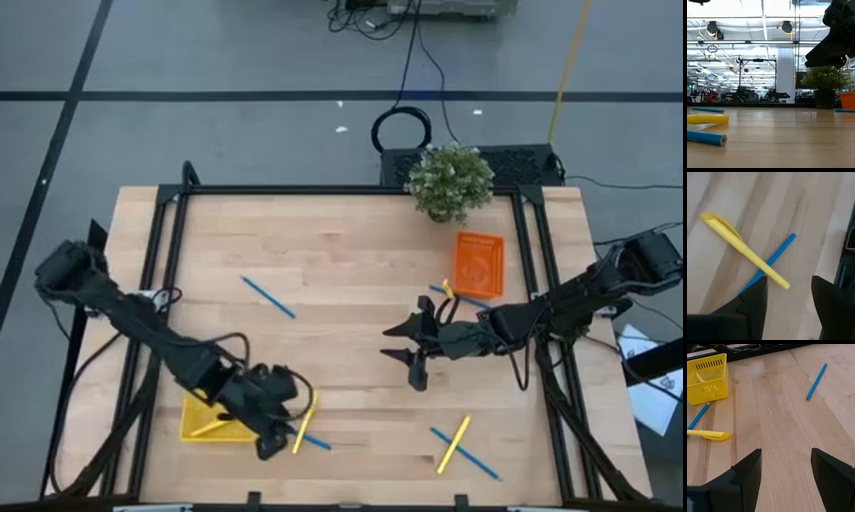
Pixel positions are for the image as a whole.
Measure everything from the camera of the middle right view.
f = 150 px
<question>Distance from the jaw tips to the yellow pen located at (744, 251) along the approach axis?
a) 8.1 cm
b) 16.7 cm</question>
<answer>a</answer>
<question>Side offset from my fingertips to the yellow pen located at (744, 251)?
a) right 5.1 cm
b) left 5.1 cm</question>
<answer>b</answer>
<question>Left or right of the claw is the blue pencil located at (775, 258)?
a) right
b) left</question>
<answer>b</answer>
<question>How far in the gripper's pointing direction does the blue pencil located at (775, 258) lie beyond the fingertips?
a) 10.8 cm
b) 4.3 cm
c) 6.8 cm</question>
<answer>a</answer>
